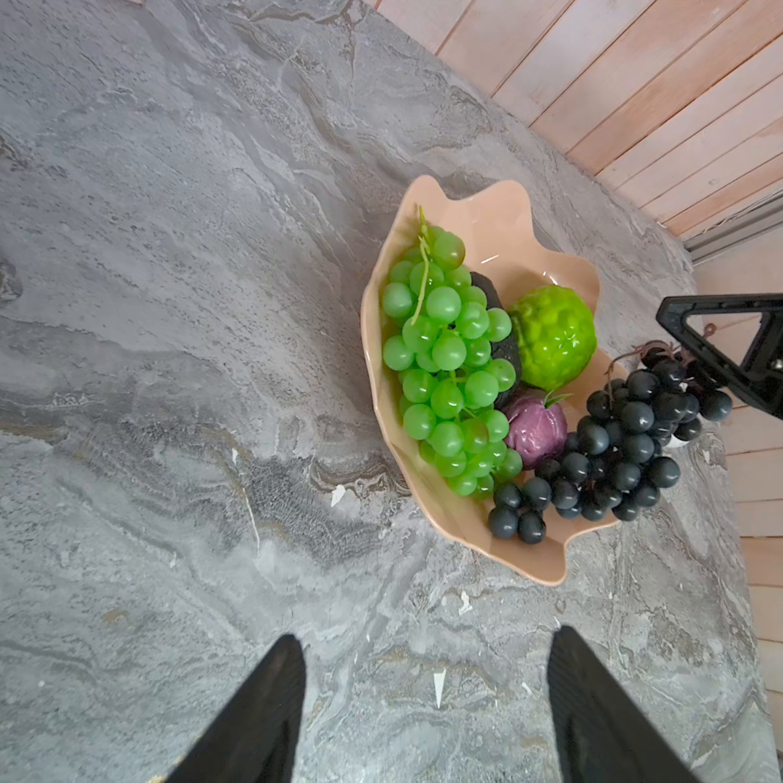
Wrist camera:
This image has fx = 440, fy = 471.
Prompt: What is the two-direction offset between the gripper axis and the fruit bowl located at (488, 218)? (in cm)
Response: Correction is 4.2 cm to the right and 5.6 cm up.

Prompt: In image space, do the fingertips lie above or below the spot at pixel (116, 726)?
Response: The fingertips appear above the spot at pixel (116, 726) in the shot.

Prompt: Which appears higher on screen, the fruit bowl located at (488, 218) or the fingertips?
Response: The fruit bowl located at (488, 218) is higher in the shot.

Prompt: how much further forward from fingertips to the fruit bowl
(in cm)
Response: Estimated 26.1 cm.

